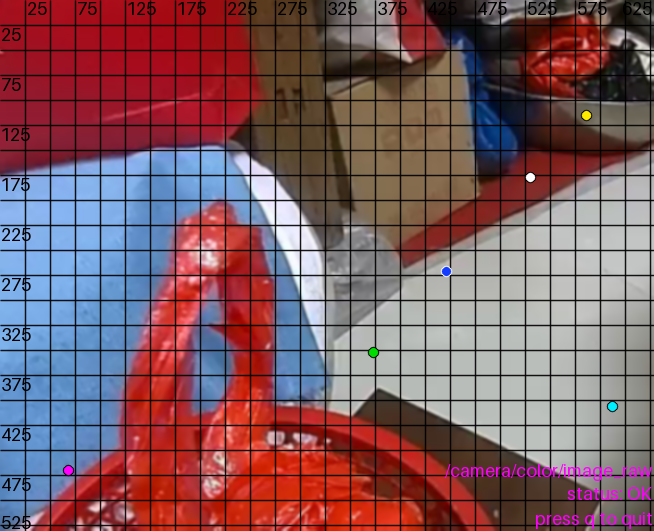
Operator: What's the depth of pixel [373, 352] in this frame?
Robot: 80.4 cm
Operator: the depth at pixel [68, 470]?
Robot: 25.9 cm
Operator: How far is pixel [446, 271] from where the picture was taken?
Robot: 92.3 cm
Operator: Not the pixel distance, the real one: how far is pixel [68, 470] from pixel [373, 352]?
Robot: 58.1 cm
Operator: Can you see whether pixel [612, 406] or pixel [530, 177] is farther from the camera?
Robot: pixel [530, 177]
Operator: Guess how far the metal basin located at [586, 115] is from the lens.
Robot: 109.5 cm
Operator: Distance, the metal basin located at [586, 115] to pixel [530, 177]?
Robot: 19.4 cm
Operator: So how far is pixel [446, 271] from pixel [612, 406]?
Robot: 35.7 cm
